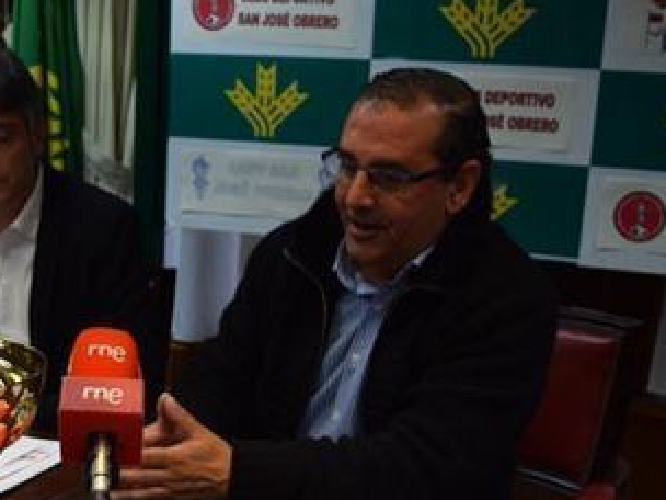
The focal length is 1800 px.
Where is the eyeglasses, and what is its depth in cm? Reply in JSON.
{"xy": [375, 172], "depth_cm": 209.1}
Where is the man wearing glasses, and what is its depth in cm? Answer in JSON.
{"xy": [369, 336], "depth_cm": 226.1}
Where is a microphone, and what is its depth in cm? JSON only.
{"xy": [101, 413], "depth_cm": 160.8}
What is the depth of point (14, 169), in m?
2.651
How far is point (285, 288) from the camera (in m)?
2.318
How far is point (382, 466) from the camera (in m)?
1.996
